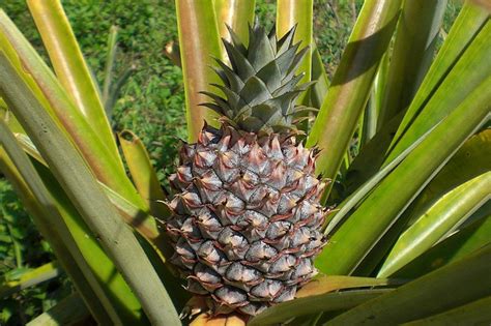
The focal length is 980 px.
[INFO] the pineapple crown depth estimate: 34 in.
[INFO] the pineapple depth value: 34 in.
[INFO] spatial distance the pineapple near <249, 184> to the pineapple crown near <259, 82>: 4 in.
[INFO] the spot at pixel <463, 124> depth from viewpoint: 33 in.
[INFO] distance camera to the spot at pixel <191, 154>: 36 in.
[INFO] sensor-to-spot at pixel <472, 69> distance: 37 in.
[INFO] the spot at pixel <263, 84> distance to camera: 35 in.
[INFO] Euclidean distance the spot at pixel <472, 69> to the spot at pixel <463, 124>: 5 in.
